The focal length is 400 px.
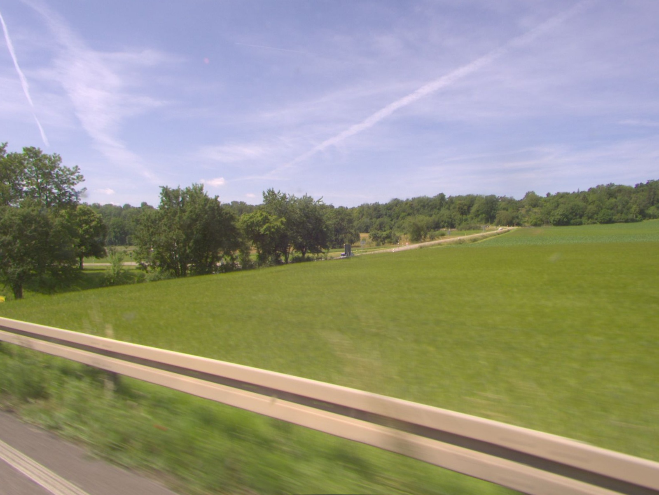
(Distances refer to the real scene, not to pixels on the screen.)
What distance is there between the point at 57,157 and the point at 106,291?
40.3 meters

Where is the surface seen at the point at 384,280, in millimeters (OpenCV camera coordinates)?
(3890, 2272, 28823)

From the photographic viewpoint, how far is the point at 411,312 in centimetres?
1596

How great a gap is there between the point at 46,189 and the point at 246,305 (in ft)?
168

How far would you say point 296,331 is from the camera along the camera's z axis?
44.8 ft

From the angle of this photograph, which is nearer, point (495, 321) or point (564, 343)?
point (564, 343)

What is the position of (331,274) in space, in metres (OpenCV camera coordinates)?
(0.16, 2.38, 36.83)

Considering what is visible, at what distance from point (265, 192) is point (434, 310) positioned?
4496 centimetres

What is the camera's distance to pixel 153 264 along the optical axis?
4069 centimetres

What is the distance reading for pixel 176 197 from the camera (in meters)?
43.0

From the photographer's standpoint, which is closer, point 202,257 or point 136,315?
point 136,315

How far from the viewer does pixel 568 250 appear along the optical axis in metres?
58.6

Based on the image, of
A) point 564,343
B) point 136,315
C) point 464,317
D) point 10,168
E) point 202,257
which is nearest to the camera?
point 564,343

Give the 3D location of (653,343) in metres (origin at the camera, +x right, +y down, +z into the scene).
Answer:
(8.46, 2.41, 10.43)

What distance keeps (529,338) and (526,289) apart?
39.2 feet

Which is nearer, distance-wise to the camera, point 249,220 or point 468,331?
point 468,331

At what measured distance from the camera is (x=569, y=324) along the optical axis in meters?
12.8

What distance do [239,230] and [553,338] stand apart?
39.5 m

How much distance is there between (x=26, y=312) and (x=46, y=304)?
4007mm

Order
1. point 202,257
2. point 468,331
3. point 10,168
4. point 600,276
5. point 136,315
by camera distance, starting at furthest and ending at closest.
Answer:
point 10,168, point 202,257, point 600,276, point 136,315, point 468,331

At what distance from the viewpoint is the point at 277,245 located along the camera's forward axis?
56.2 meters

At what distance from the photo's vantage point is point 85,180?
57328 millimetres

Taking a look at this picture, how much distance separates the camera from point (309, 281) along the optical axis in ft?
102
